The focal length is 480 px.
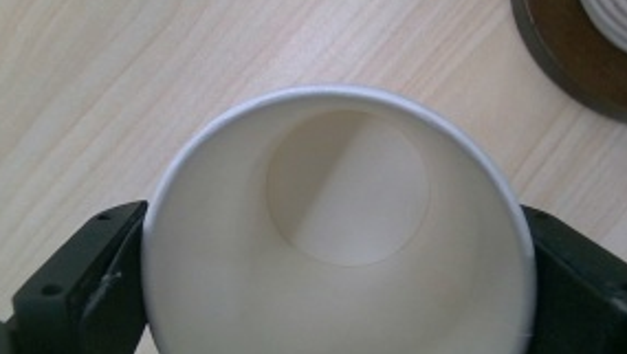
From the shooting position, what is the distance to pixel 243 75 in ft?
0.587

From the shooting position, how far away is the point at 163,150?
0.582ft

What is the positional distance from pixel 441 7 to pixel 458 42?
14 millimetres

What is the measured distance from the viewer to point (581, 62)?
16.7 centimetres

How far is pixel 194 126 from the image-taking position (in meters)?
0.178

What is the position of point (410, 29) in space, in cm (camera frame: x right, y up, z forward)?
(3.5, 5.3, 18.0)

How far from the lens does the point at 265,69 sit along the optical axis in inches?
7.05

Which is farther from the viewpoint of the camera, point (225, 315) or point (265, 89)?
point (265, 89)

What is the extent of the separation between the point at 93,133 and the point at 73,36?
0.039 meters

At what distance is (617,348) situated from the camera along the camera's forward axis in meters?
0.065

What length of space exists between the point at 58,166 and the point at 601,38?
0.649ft

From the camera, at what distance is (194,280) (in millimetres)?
92

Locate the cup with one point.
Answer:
(333, 267)

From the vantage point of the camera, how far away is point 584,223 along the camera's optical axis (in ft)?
0.570

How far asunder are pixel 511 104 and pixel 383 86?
0.045 metres

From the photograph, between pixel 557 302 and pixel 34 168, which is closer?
pixel 557 302

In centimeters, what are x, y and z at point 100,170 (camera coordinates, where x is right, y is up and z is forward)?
(-8.2, 0.3, 17.7)

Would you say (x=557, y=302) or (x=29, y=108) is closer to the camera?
(x=557, y=302)
